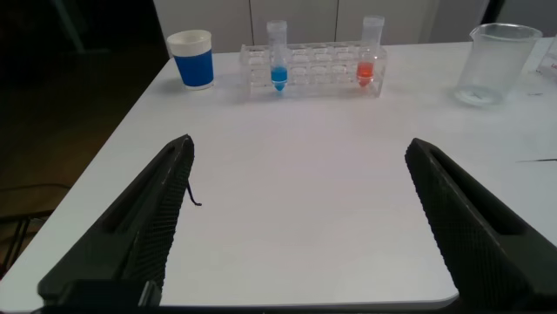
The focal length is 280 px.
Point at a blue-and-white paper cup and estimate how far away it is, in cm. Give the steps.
Pixel: (188, 42)
Endpoints: (188, 31), (191, 89)
Apparent span = sqrt((191 - 188)^2 + (89 - 31)^2) = 58 px
Real span: about 10.6 cm
Depth = focal length * real span / apparent span = 280 * 10.6 / 58 = 51.2 cm
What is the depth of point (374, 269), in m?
0.257
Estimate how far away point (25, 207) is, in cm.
138.3
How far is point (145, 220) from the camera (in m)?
0.077
